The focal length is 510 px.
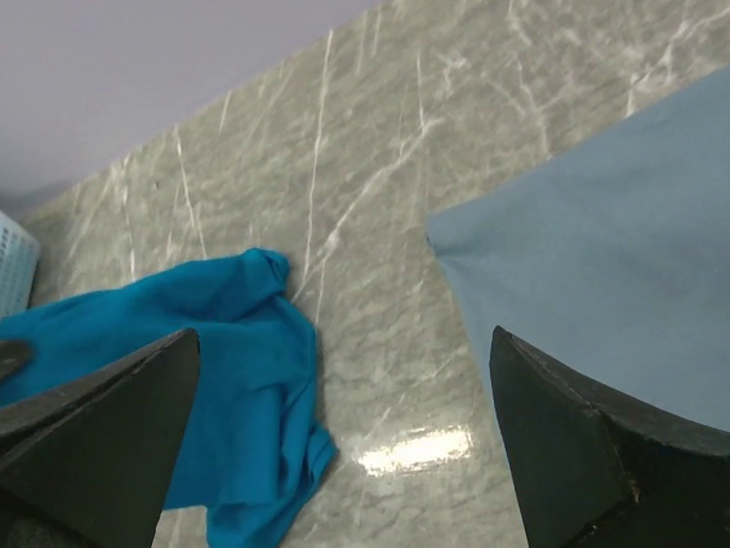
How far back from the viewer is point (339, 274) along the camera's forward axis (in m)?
0.461

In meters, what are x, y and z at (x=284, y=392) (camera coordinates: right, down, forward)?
(-0.066, 0.097, 0.415)

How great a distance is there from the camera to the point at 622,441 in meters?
0.073

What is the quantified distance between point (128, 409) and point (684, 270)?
1.057 feet

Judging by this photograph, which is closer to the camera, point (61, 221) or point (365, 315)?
point (365, 315)

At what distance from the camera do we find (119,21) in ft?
1.754

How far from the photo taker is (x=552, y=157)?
40.6cm

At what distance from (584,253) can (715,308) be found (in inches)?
3.14

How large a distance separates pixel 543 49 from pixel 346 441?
374 mm

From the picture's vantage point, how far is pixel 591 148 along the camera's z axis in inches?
14.47

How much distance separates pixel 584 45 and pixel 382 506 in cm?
40.6

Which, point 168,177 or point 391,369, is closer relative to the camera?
point 391,369

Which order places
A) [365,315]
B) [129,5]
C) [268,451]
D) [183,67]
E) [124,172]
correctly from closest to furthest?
[268,451], [365,315], [129,5], [183,67], [124,172]

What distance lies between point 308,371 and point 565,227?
0.229 metres

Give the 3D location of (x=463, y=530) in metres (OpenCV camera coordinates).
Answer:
(0.067, 0.173, 0.340)

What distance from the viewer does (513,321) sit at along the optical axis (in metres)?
0.341

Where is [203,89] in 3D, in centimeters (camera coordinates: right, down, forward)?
(-20.2, -23.0, 63.0)

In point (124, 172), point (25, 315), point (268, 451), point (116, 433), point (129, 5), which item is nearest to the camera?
point (116, 433)

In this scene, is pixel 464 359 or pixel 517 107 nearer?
pixel 464 359

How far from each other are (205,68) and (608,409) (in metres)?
0.630

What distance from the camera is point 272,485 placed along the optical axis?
1.242 ft

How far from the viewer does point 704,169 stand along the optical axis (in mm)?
326

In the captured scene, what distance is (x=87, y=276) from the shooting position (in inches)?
25.30
